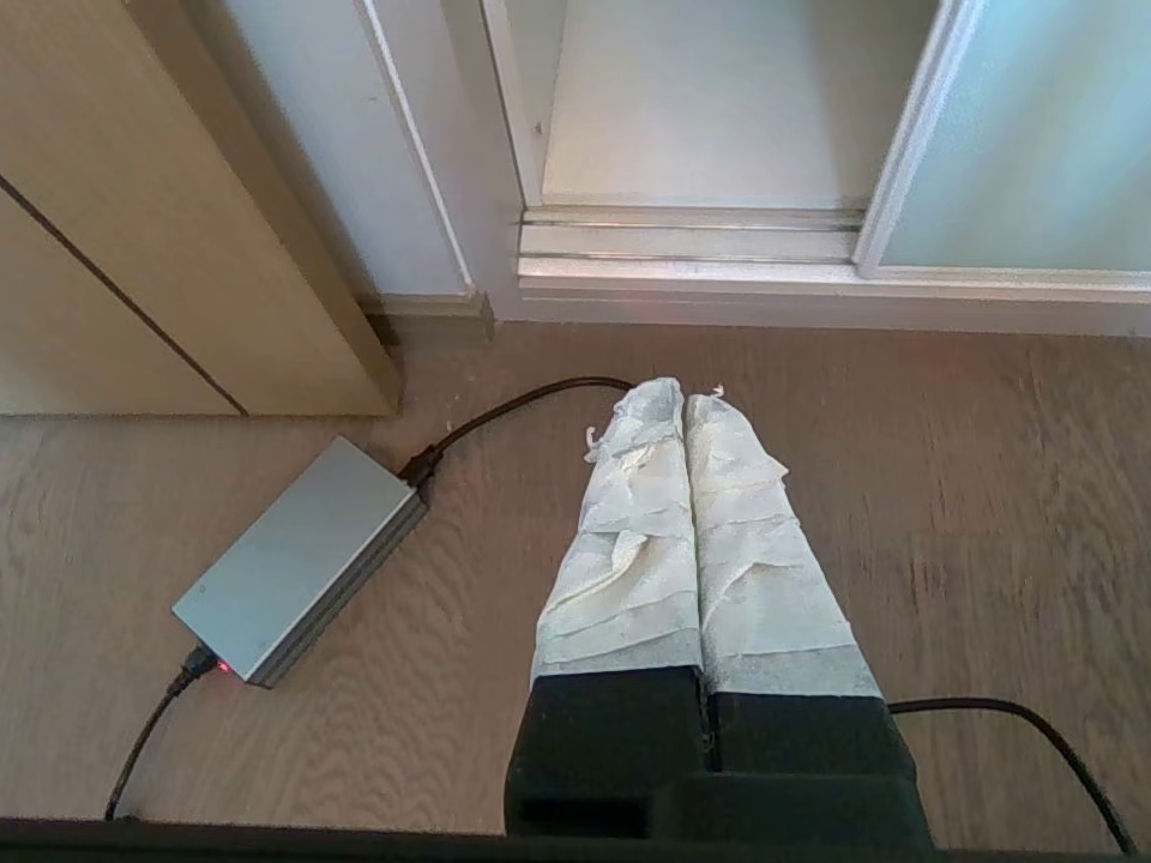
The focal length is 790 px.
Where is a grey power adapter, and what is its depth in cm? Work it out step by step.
Position in the image: (300, 556)
Endpoints: (214, 656), (383, 466)
Span in pixels = √((383 - 214)² + (656 - 466)²) = 254 px
Real span ≈ 21.1 cm
Depth = focal length · real span / span in pixels = 790 · 21.1 / 254 = 65.6 cm
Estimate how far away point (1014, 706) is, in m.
0.666
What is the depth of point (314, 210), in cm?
66.7
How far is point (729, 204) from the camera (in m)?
0.820
